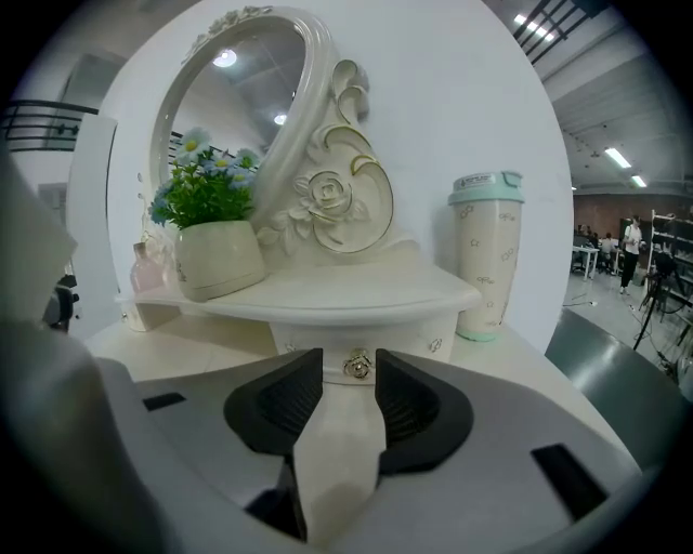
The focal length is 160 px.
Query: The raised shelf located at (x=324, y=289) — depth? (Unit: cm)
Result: 14.5 cm.
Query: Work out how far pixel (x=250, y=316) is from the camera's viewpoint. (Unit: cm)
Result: 11.9 cm.
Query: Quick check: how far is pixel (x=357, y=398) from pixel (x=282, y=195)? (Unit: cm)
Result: 26.1 cm.
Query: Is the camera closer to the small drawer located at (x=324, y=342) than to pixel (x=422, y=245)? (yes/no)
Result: Yes.
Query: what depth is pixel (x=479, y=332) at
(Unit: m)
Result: 0.157 m.
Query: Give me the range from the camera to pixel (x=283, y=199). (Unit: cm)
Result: 21.7 cm.
